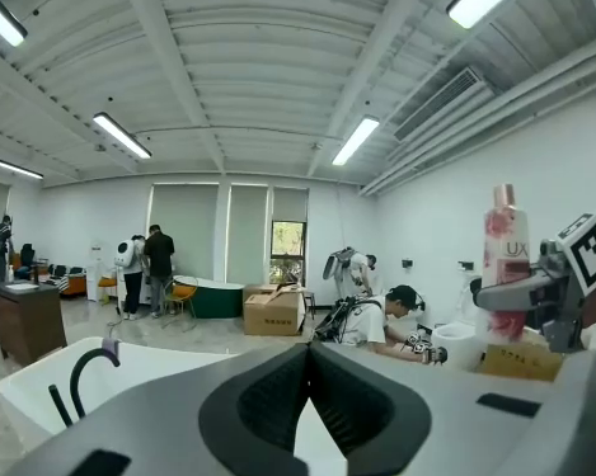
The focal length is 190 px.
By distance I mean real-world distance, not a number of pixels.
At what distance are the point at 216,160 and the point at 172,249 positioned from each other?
163.1 cm

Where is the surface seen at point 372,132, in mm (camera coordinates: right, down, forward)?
(1003, -1463, 2354)

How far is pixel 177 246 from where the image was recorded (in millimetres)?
3409

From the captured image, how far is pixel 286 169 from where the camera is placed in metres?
3.523

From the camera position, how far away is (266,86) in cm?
171.0

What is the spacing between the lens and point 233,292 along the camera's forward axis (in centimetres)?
294.6

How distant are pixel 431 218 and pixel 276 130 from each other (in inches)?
94.95

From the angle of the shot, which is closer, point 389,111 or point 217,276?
point 389,111

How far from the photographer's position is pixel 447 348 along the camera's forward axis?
1.186 metres

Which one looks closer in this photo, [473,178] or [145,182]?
[473,178]

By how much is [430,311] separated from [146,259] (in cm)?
436.2

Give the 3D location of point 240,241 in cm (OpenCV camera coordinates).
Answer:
(-111.6, 6.6, 366.5)

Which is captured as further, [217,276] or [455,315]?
[217,276]

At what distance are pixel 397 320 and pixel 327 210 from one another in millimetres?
2474

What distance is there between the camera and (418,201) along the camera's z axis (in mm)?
2691

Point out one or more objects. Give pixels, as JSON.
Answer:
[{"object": "flower-printed bottle", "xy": [503, 257]}]

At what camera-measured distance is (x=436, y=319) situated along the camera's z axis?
81.54 inches

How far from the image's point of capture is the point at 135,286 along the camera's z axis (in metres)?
2.375
